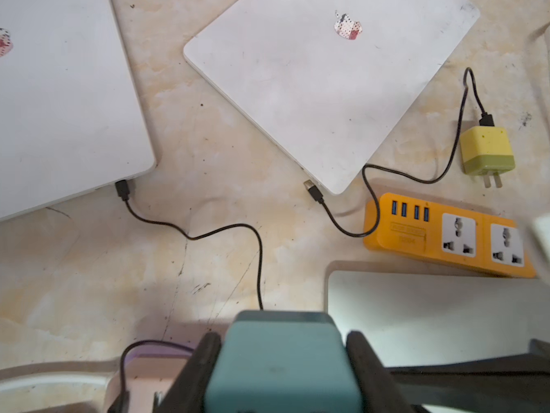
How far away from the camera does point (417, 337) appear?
248mm

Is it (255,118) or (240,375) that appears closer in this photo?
(240,375)

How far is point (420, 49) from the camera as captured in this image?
30.1cm

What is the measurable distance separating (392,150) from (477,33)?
20.0cm

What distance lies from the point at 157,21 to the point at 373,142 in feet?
0.839

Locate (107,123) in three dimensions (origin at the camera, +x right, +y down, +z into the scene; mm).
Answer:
(-151, -71, 248)

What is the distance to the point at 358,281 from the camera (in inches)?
9.90

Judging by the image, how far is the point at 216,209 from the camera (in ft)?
0.853

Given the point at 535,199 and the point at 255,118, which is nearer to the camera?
the point at 255,118

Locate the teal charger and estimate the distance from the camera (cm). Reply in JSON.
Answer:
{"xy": [281, 374], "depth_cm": 7.5}

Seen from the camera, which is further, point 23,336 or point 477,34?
point 477,34

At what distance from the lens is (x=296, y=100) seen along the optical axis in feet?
0.900

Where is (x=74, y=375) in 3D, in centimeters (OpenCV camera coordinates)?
(-15.5, 12.1, 22.2)

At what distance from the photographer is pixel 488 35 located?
0.334m

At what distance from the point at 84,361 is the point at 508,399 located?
27.5 centimetres

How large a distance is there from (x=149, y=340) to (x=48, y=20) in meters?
0.294

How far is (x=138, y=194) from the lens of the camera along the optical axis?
25.4cm

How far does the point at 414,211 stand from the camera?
251 millimetres
